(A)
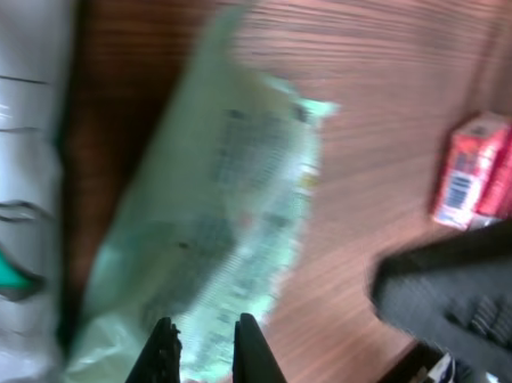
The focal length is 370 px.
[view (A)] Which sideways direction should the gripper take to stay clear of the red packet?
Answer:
Left
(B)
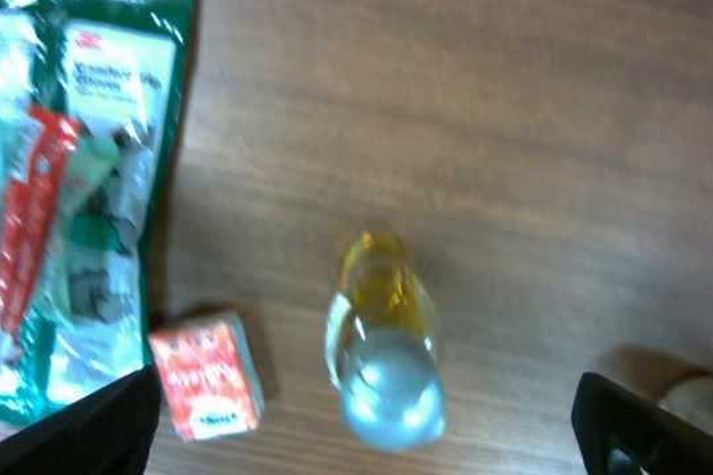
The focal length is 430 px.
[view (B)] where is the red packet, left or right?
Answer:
Left
